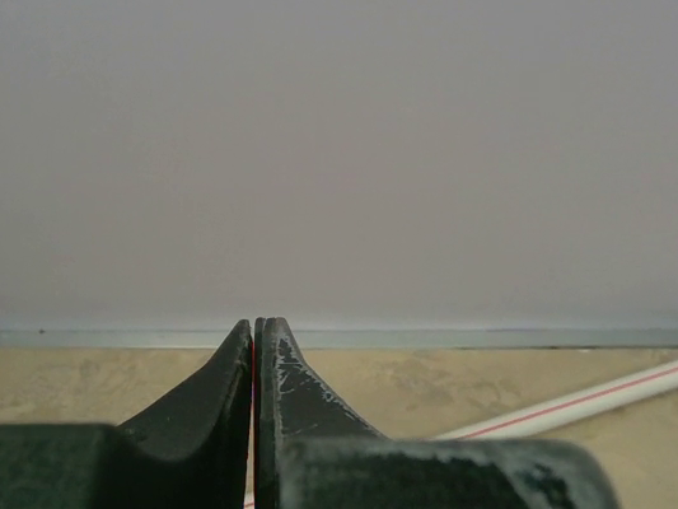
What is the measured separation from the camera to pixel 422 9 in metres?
0.359

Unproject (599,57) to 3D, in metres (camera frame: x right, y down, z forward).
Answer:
(0.182, -0.138, 0.395)

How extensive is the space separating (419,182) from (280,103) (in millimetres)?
141

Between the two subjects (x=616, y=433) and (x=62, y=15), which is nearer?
(x=62, y=15)

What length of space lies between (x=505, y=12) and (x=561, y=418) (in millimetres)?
385

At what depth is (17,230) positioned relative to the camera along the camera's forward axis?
1.598 feet

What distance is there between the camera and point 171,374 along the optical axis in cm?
56.6

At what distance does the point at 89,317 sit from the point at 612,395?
55.5cm

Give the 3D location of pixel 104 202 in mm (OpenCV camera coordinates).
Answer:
(-209, -46, 469)

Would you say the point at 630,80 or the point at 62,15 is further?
the point at 630,80

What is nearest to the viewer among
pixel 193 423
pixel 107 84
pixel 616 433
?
pixel 193 423

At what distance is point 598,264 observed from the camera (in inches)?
22.47

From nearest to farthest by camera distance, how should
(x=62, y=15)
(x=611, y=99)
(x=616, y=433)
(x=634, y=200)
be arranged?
(x=62, y=15), (x=611, y=99), (x=634, y=200), (x=616, y=433)

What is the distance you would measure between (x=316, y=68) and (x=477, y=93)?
122 mm

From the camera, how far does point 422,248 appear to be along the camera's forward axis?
1.761 ft

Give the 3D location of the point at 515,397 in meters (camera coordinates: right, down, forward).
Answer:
(0.179, 0.146, 0.578)

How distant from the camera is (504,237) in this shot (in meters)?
0.531

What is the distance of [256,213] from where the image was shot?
19.22 inches

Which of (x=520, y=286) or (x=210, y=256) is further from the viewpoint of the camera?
(x=520, y=286)

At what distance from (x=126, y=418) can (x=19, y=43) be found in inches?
13.97

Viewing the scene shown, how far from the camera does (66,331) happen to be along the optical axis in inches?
23.38

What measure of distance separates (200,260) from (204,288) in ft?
0.142

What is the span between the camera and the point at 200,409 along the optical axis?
84 millimetres
